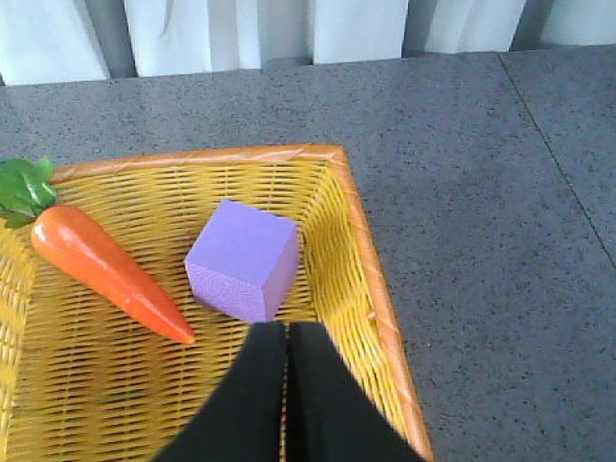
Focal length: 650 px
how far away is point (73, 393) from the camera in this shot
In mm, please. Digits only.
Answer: 440
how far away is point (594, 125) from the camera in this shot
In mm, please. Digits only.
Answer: 642
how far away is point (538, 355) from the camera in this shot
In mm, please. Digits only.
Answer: 488
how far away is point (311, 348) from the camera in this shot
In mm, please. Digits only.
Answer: 100
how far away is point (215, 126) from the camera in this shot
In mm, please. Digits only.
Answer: 616
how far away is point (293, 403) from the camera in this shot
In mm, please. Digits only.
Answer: 93
